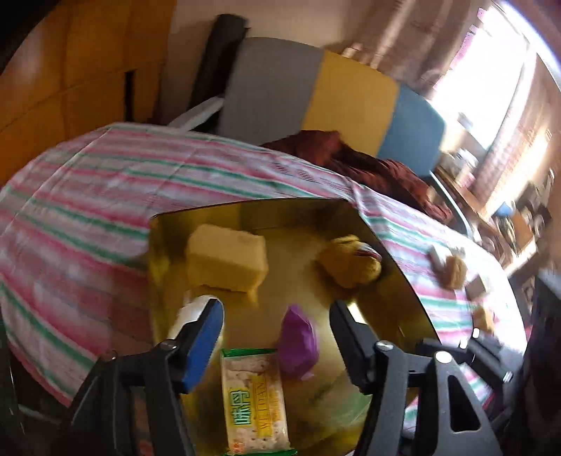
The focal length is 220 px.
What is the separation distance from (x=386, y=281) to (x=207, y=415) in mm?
266

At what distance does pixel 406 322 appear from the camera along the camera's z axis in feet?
0.776

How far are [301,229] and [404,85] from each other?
40.34 inches

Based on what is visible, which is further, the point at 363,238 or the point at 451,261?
the point at 451,261

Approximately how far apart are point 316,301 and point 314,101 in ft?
2.921

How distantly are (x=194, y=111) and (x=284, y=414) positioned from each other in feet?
2.823

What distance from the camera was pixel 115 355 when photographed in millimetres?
151

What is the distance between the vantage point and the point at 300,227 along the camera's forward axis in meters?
0.320

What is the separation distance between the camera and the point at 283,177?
40.9 cm

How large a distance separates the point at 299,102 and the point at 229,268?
34.99 inches

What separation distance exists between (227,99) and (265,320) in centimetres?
96.3

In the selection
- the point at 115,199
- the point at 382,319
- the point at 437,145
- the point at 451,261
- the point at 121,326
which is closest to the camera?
the point at 121,326

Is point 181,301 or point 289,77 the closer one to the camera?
point 181,301

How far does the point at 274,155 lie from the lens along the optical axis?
18.09 inches

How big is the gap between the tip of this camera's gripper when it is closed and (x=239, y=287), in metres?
0.105

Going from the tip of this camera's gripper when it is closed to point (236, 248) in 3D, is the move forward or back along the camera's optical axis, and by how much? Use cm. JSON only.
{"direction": "forward", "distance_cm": 8.6}

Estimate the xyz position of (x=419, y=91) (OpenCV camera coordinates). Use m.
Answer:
(0.781, -0.839, 0.745)

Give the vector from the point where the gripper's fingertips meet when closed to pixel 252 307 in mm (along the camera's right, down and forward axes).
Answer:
(-25, 32, 98)

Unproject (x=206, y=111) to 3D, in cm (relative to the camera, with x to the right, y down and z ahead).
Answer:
(-26.1, -50.9, 67.5)

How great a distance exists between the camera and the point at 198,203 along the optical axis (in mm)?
313

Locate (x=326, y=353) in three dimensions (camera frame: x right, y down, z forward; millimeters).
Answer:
(55, 118, 211)

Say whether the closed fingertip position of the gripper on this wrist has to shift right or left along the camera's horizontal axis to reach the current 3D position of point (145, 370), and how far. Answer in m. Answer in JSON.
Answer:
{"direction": "left", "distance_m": 0.047}

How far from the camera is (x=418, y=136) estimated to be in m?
0.818

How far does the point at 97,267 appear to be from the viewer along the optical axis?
8.00 inches

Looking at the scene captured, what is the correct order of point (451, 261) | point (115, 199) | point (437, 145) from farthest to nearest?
point (437, 145) → point (451, 261) → point (115, 199)

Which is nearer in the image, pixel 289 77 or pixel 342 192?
pixel 342 192

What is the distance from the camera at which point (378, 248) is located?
10.68 inches
